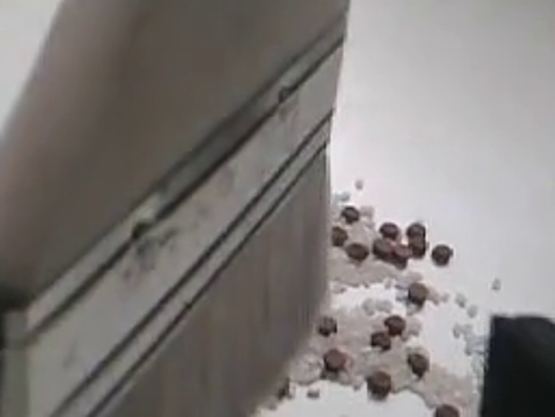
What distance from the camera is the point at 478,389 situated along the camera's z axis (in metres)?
0.365

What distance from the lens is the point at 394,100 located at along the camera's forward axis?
48.5cm

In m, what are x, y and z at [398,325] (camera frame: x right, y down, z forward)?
(0.041, 0.039, 0.373)

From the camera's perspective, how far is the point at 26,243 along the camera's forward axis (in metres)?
0.110

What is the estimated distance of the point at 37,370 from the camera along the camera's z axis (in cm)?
11.5

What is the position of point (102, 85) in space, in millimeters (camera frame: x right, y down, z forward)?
(-19, -14, 116)

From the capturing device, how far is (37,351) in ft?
0.374

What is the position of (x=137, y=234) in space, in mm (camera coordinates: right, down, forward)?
(-17, 3, 128)

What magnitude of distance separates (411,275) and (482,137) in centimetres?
11.1

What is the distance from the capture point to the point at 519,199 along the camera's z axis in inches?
17.88

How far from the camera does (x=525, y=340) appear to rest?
11.2 centimetres

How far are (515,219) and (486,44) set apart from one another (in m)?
0.140

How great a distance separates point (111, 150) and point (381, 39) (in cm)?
41.9

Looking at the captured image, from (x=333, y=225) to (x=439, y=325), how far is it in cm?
5.3

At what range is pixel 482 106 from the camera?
1.651ft

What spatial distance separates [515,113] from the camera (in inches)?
19.94
